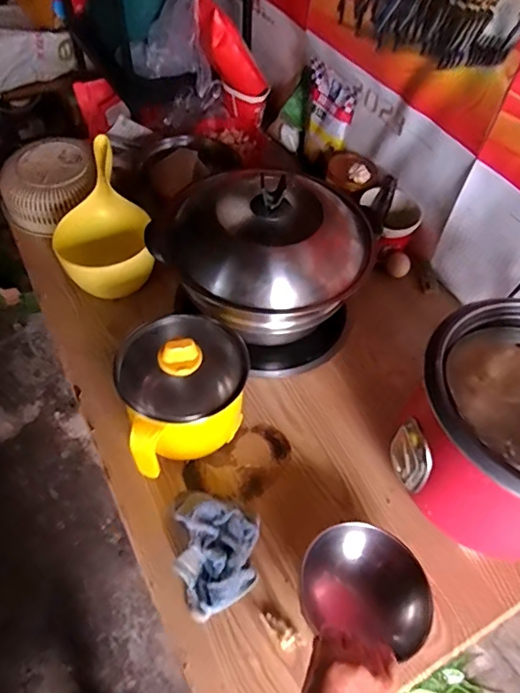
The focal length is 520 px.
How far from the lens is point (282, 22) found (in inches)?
45.89

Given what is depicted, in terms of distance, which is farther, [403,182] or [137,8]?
[137,8]

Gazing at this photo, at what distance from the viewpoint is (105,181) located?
0.906 meters

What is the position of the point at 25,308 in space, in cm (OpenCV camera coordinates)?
(-78.5, -12.9, 172.7)

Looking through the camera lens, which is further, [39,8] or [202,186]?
[39,8]

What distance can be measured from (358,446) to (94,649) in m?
0.854

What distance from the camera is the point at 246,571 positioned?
0.634 meters

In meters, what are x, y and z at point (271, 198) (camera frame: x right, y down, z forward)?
(0.016, -0.211, 0.736)

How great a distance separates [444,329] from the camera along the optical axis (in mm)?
604

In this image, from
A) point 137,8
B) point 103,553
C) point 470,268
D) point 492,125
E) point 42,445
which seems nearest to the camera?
point 492,125

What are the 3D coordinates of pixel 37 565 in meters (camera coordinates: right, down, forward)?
(-0.550, 0.541, 1.276)

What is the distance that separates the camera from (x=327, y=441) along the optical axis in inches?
30.15

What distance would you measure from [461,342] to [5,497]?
124.9cm

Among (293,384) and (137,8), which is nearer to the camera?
(293,384)

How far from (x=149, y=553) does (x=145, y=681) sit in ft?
2.307

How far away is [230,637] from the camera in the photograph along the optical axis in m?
0.601

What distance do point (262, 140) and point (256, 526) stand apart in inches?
33.87

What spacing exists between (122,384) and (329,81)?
0.718m

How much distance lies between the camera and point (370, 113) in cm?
99.2

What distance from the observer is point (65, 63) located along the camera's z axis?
1.528 metres

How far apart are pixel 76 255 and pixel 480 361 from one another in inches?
26.53

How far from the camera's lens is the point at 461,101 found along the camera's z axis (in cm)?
80.4

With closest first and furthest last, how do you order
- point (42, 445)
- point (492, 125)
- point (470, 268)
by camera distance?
point (492, 125) < point (470, 268) < point (42, 445)
